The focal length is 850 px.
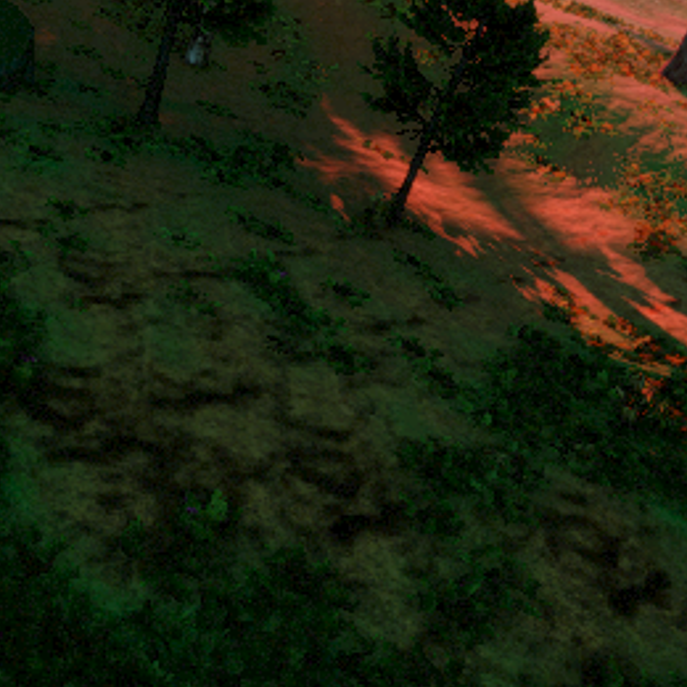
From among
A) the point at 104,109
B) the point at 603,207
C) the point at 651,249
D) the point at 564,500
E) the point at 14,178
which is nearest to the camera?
the point at 564,500

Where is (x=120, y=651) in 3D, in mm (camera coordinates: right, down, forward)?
(-1756, 2292, 6877)

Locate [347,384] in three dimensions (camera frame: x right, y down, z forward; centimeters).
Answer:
(-4, 45, 1164)

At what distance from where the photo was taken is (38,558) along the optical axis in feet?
23.8

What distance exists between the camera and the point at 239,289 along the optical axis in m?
12.7

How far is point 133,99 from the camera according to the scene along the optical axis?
18.3m

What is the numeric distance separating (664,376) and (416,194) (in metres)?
6.98

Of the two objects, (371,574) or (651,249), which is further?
(651,249)

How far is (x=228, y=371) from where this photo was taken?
10768 mm

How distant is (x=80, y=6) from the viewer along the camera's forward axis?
865 inches

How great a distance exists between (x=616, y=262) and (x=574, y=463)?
868 centimetres

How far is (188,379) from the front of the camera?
33.7 ft

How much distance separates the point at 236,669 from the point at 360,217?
36.3ft

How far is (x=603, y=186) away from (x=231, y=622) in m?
17.7

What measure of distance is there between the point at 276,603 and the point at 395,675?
1063mm

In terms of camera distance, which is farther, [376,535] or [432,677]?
[376,535]

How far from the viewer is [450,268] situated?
16661mm

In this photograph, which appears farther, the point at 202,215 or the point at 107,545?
the point at 202,215

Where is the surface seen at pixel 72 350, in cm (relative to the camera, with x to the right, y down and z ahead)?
(-319, 10, 982)

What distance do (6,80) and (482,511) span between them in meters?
12.3

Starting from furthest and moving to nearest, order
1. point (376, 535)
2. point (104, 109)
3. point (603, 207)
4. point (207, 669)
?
point (603, 207) → point (104, 109) → point (376, 535) → point (207, 669)

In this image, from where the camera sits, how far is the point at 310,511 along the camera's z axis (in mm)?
9251

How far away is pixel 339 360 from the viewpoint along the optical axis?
11998 millimetres
